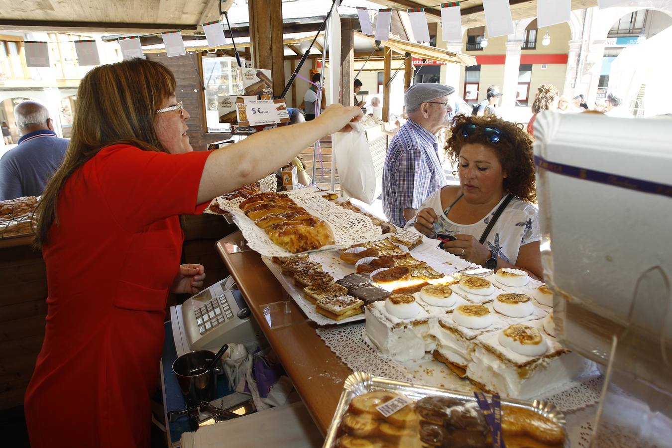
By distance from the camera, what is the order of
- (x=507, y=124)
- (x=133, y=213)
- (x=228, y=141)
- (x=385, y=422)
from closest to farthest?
(x=385, y=422) < (x=133, y=213) < (x=507, y=124) < (x=228, y=141)

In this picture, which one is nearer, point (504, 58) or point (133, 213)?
point (133, 213)

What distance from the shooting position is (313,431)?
146cm

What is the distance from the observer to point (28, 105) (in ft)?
14.2

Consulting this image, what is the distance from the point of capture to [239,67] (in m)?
3.21

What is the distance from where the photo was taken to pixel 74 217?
141 cm

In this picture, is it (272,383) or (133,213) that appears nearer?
(133,213)

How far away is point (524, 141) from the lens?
255 centimetres

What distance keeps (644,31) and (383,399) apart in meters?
27.9

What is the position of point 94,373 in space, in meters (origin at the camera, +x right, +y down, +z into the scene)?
(-0.94, 0.58, 1.60)

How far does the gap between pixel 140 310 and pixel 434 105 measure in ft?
10.2

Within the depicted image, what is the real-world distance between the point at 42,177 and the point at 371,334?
4.44 metres

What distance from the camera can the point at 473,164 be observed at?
253 cm

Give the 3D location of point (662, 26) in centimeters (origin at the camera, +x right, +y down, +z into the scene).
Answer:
(1621, -983, 2045)

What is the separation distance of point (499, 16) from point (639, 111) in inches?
426

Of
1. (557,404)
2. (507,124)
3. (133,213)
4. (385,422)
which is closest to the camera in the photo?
(385,422)

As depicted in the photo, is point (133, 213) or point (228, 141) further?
point (228, 141)

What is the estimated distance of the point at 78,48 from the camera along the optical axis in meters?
4.49

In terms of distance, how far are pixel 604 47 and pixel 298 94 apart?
16705 mm

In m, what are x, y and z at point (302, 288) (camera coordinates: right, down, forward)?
(-0.14, 0.26, 1.69)

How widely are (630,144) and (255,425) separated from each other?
4.72 ft

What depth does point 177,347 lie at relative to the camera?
7.02ft

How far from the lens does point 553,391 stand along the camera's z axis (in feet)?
3.71
